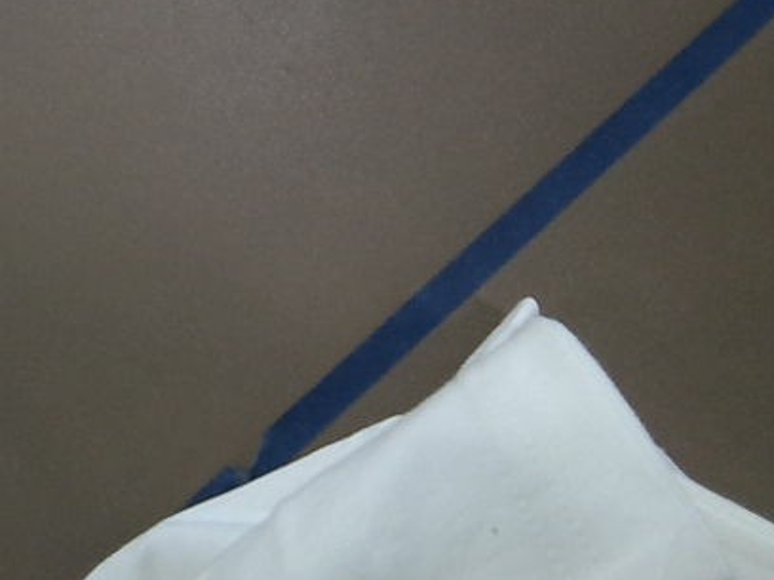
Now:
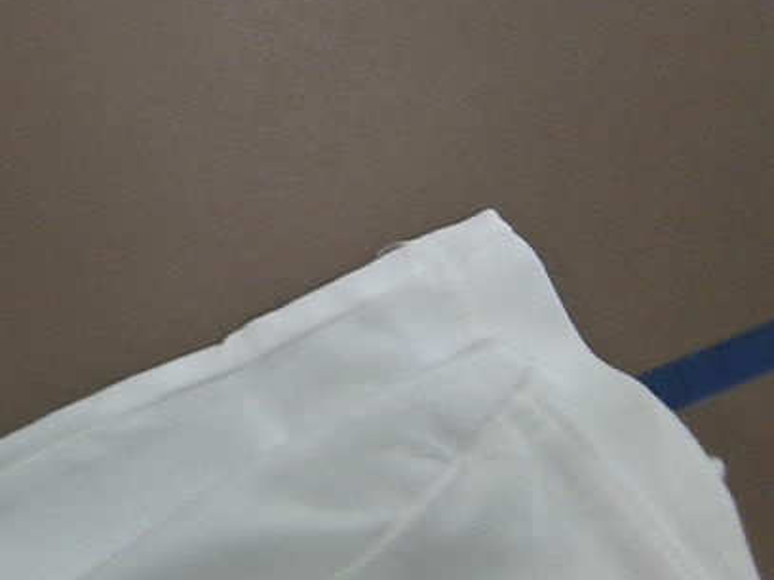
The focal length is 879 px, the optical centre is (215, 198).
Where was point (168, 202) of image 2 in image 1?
[59, 255]
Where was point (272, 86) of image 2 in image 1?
[110, 128]
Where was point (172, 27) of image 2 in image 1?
[16, 111]
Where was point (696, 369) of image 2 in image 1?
[512, 228]
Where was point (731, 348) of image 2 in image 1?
[535, 200]
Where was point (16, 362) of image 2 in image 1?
out of view
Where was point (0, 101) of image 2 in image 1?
out of view
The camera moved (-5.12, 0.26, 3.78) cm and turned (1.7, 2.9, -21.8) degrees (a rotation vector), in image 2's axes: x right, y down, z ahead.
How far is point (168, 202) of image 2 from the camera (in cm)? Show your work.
Same point in image 1: (59, 255)
Lens distortion: small
With the camera's turn undone = (59, 255) rotated by (-1.7, -2.9, 21.8) degrees = (-2, 210)
Parallax in x = -2 − 168 = -170 px
Pixels from centre = -2 − 215 = -217 px
Depth = (focal length × move right − pixels from centre × move ahead) ÷ parallax = (879 × (-5.12) − (-217) × 3.78) ÷ (-170) = (-4500.48 − (-820.26)) ÷ (-170) = -3680.22 ÷ (-170) = 21.6 cm
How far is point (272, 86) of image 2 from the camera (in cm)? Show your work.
Same point in image 1: (110, 128)
Lens distortion: small
With the camera's turn undone = (110, 128) rotated by (-1.7, -2.9, 21.8) degrees = (95, 111)
Parallax in x = 95 − 272 = -177 px
Pixels from centre = 95 − 215 = -120 px
Depth = (focal length × move right − pixels from centre × move ahead) ÷ parallax = (879 × (-5.12) − (-120) × 3.78) ÷ (-177) = (-4500.48 − (-453.6)) ÷ (-177) = -4046.88 ÷ (-177) = 22.9 cm
